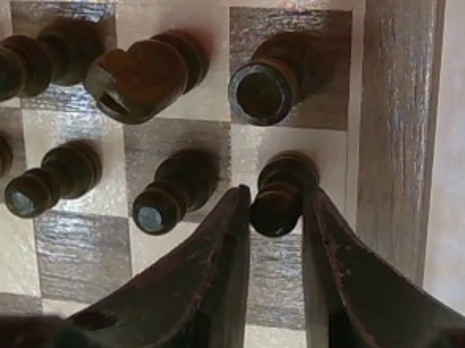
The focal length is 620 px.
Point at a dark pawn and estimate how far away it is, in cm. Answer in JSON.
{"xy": [68, 173], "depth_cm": 16.3}
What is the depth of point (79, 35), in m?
0.158
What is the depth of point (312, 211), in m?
0.124
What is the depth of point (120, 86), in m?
0.126
